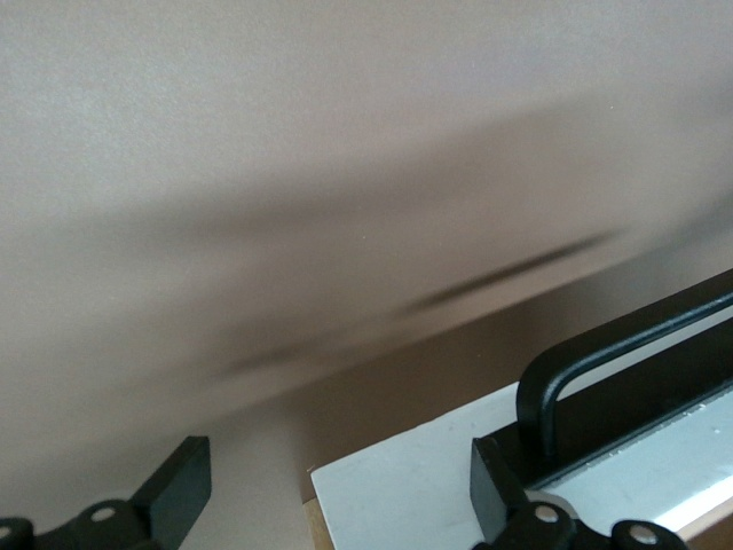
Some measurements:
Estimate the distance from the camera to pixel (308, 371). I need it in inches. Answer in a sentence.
The picture puts pixel (308, 371) at a depth of 11.3 inches.
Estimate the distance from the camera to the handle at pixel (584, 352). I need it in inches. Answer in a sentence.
The picture puts the handle at pixel (584, 352) at a depth of 6.3 inches.
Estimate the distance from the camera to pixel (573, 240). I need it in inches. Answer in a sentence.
The picture puts pixel (573, 240) at a depth of 13.3 inches.
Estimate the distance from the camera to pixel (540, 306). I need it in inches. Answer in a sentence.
The picture puts pixel (540, 306) at a depth of 13.6 inches.
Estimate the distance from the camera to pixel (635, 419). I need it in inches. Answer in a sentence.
The picture puts pixel (635, 419) at a depth of 6.5 inches.
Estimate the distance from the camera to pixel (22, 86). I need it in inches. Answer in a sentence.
The picture puts pixel (22, 86) at a depth of 7.8 inches.
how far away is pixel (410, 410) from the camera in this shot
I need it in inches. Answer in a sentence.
By my estimate, pixel (410, 410) is 12.8 inches from the camera.
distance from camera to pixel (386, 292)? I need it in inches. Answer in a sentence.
The distance from the camera to pixel (386, 292) is 11.5 inches.
